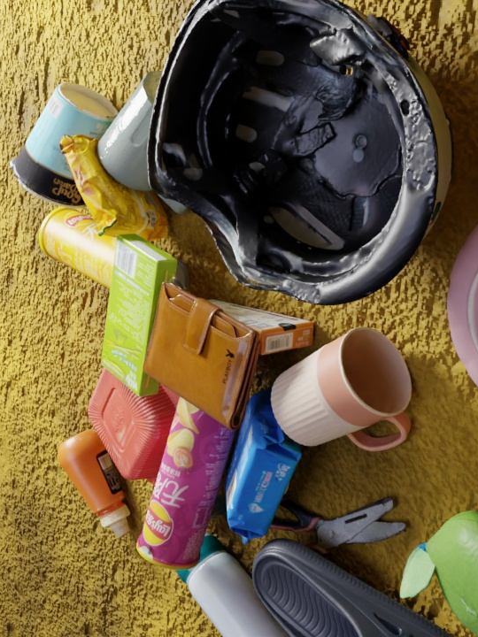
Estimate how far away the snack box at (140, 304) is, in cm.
86.9
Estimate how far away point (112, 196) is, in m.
0.892
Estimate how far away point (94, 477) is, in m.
1.065
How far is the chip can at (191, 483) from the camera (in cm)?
87.0
